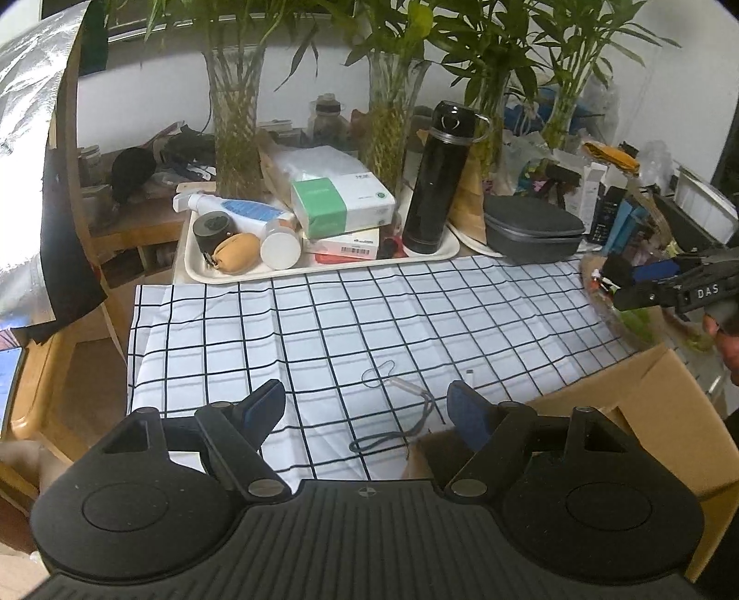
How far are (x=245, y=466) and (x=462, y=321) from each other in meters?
0.41

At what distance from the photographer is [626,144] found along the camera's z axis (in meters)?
1.01

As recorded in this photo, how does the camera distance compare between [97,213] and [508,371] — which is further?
[97,213]

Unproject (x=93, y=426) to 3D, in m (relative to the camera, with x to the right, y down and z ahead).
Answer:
(-0.738, 0.321, 0.664)

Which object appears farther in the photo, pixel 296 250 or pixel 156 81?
pixel 156 81

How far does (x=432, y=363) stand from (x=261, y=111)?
89.5 cm

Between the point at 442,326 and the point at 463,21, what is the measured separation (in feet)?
1.84

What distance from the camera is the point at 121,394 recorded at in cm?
74.8

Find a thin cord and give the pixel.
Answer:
(427, 408)

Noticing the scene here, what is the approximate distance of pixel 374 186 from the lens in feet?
1.60

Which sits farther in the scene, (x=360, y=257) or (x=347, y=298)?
(x=360, y=257)

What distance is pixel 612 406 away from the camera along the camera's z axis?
9.72 inches

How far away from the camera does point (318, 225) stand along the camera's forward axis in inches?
17.83

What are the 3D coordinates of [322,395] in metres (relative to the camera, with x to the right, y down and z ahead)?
(-0.045, 0.089, 0.339)

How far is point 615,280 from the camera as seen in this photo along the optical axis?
21.26 inches

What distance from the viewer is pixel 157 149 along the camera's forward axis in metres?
0.71

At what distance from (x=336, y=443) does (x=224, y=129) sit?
47.2cm

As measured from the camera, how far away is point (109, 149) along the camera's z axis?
2.475 ft
